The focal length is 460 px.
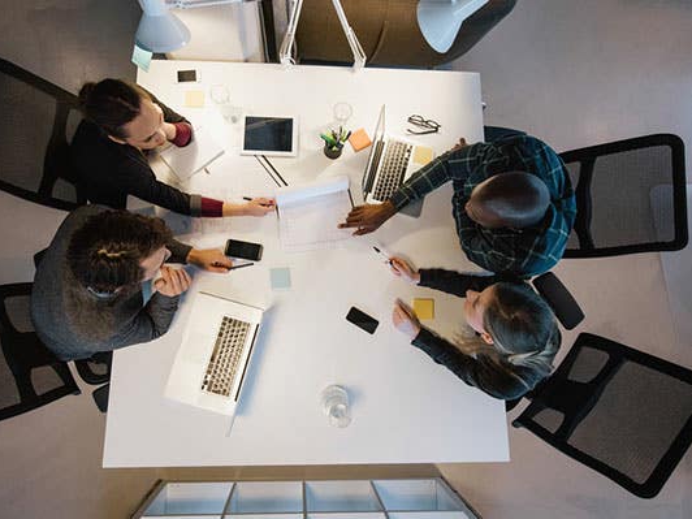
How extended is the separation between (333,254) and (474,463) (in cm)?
147

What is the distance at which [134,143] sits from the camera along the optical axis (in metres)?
1.49

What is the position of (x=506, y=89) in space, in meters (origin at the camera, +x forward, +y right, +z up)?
(2.69, 0.91, 0.97)

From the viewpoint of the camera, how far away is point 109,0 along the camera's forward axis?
247cm

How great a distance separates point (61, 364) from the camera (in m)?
1.58

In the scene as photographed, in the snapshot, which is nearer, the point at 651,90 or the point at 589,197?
the point at 589,197

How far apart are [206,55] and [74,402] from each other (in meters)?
1.72

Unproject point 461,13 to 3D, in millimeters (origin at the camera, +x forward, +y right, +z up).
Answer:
(1099, 267, 578)

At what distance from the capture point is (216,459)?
1490 mm

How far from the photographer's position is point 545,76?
2732 mm

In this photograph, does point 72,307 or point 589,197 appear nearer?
point 72,307

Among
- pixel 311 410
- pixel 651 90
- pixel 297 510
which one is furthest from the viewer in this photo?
pixel 651 90

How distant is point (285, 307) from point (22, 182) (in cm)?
102

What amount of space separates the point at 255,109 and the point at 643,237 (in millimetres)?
1496

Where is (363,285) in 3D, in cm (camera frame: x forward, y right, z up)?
(163, 6, -9)

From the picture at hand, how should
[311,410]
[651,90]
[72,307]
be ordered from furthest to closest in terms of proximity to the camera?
[651,90]
[311,410]
[72,307]

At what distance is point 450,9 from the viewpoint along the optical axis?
3.60ft

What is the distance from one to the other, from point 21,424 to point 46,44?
2.00 m

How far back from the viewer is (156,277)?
1.45 meters

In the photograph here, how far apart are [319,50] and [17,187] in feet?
4.95

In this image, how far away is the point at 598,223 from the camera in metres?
1.79

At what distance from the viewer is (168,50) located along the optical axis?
4.26 feet

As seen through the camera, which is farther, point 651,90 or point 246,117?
point 651,90
